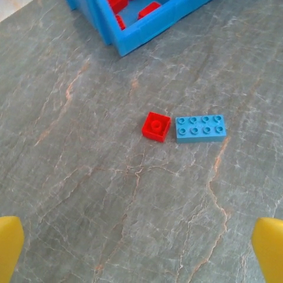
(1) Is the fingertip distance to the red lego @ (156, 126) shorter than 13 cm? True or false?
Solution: False.
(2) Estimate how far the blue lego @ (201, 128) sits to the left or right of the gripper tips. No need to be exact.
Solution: Right: 9 cm.
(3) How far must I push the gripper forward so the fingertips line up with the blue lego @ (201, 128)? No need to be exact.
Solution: Approx. 22 cm.
